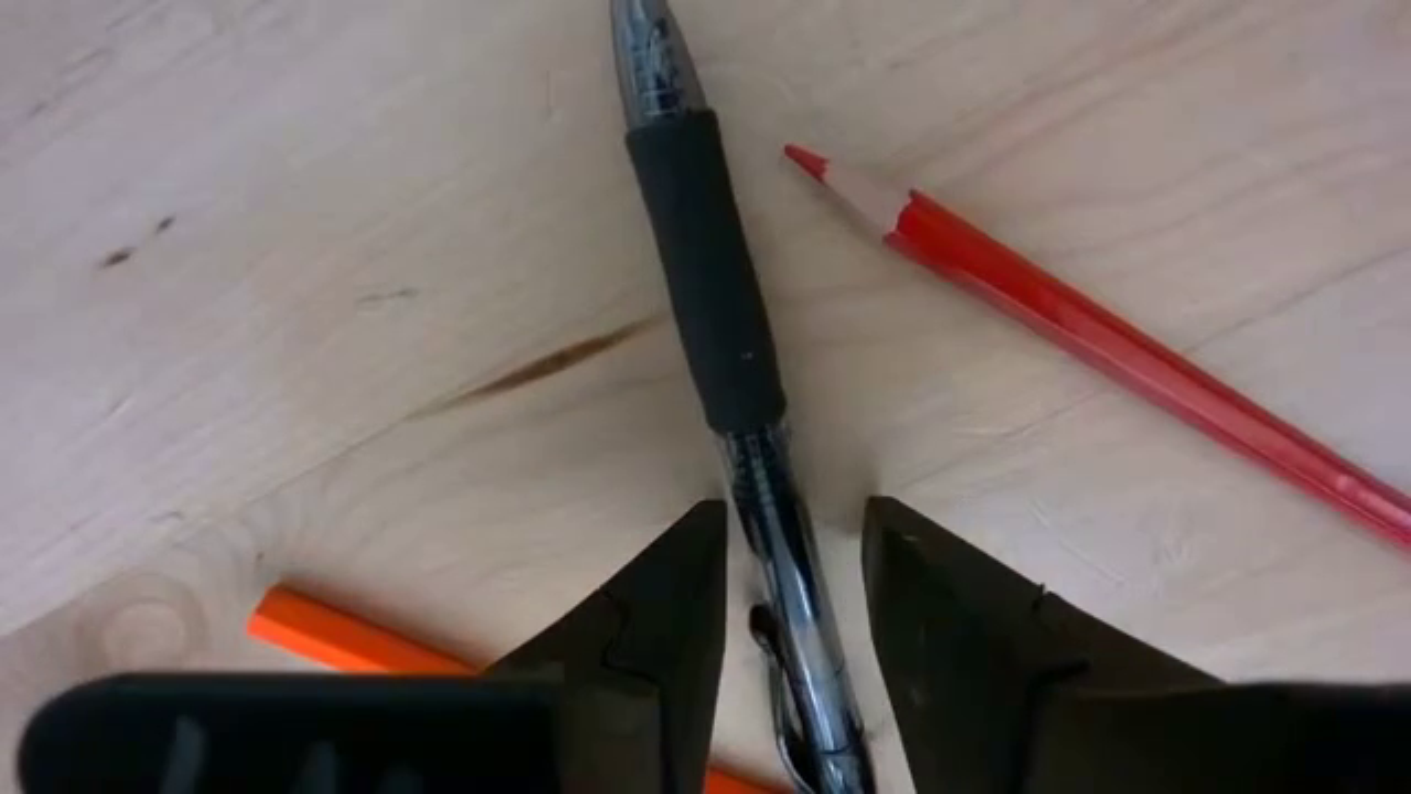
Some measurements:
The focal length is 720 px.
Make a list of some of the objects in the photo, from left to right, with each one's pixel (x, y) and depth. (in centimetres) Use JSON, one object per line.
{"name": "orange pencil", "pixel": [300, 625], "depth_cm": 10.4}
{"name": "black pen", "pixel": [673, 142], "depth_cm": 7.9}
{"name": "red pencil", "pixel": [909, 221], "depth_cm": 9.1}

